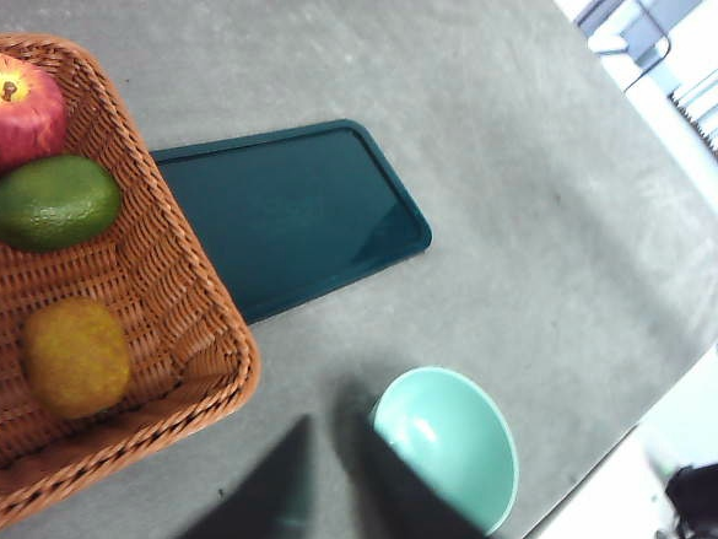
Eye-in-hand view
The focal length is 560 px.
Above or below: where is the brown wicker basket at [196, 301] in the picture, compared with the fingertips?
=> above
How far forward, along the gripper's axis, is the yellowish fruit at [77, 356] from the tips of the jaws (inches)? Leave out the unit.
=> 6.9
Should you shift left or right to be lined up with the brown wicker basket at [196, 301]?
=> left
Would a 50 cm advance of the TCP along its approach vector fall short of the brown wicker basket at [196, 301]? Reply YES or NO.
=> NO
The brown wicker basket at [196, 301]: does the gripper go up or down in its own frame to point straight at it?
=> down
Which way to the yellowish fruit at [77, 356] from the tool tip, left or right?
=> left
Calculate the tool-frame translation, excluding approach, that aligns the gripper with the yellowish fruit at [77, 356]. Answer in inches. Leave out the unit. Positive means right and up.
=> -5.7, -2.7
